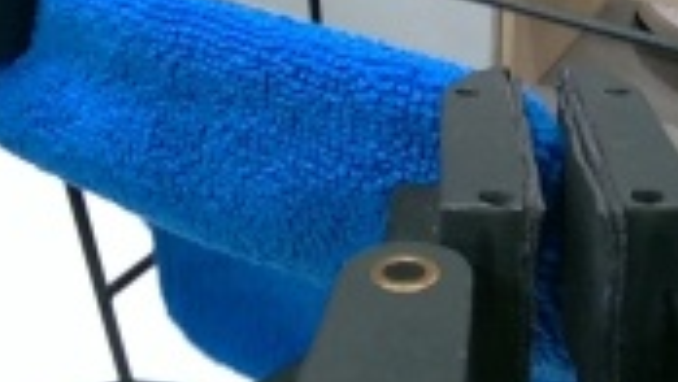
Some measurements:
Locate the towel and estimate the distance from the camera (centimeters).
(227, 134), 15.4 centimeters
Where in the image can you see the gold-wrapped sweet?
Not visible
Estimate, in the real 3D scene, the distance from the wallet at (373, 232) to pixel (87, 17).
Wallet not found
